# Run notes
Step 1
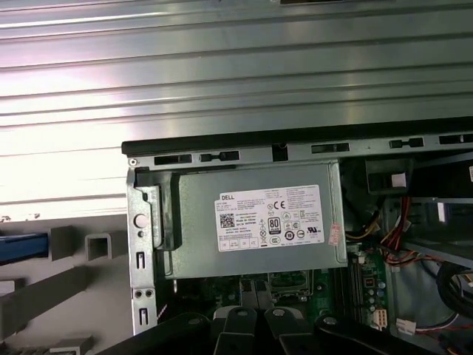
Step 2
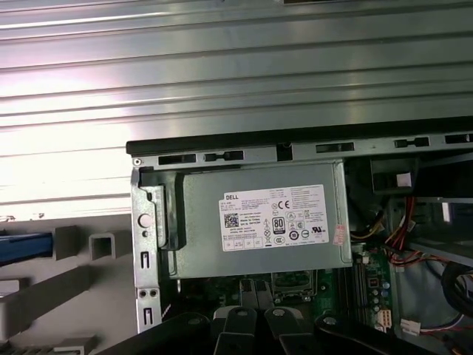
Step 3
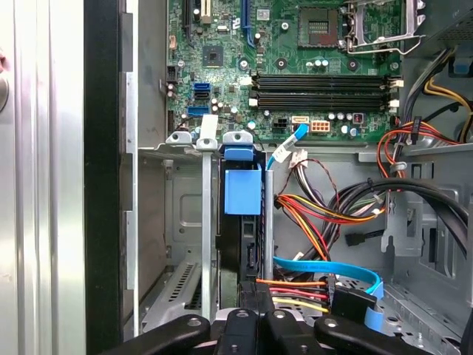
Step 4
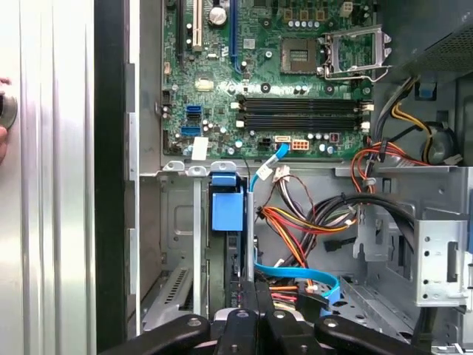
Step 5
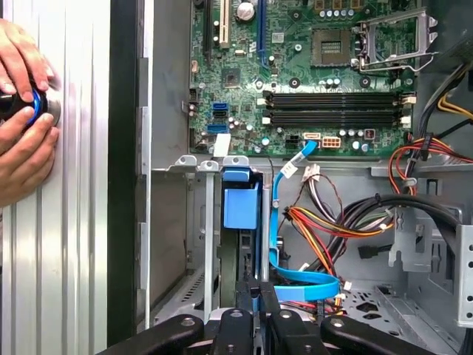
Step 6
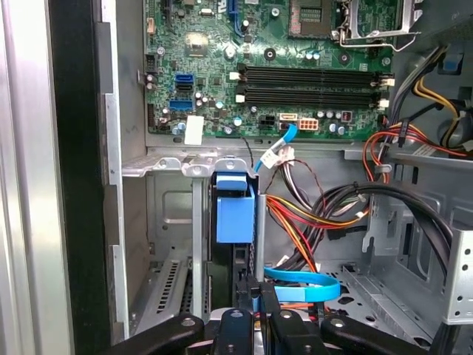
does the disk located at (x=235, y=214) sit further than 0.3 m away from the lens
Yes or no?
no

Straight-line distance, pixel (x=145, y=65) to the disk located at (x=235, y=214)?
0.190 m

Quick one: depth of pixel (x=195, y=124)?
0.236 m

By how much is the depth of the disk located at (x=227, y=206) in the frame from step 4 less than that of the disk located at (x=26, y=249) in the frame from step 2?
0.090 m

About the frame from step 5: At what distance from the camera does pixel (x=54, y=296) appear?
0.392 m

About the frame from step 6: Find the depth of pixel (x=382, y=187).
0.260 m

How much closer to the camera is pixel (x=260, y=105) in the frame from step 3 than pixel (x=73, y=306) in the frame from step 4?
0.063 m

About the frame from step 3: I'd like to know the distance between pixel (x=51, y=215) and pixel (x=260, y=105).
0.267 m

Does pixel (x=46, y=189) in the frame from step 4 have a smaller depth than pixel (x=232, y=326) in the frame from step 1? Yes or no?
no

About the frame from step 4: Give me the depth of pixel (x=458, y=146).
0.343 m

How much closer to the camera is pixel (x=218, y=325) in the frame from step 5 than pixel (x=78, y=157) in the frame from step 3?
0.221 m

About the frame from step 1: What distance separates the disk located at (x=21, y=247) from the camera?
0.291 m

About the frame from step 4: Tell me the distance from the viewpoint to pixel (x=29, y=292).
0.364 m

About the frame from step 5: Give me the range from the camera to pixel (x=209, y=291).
0.202 m

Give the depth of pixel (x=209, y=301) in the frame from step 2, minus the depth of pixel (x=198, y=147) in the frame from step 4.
0.064 m

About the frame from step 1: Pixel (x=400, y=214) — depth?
0.328 m

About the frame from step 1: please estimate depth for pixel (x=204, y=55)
0.384 m

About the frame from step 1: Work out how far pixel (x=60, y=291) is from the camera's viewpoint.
0.313 m

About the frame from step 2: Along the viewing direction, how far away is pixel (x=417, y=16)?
0.381 m

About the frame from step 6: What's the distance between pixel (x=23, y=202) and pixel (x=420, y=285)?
0.296 m

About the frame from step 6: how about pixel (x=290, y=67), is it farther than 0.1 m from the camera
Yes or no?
yes

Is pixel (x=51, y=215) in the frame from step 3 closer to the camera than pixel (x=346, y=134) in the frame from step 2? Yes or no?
no

